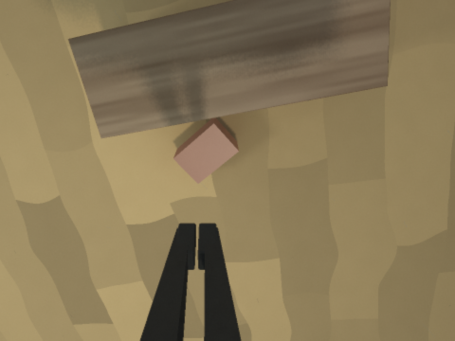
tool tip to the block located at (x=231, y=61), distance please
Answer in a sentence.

From the end effector fingertips to the block located at (x=231, y=61) it is 3.3 inches.

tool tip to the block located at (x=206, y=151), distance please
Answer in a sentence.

From the end effector fingertips to the block located at (x=206, y=151) it is 4.6 inches.

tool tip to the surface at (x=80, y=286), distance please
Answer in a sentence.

From the end effector fingertips to the surface at (x=80, y=286) it is 10.1 inches.

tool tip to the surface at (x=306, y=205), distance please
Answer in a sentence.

From the end effector fingertips to the surface at (x=306, y=205) it is 6.9 inches.

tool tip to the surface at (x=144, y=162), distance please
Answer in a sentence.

From the end effector fingertips to the surface at (x=144, y=162) it is 6.0 inches.

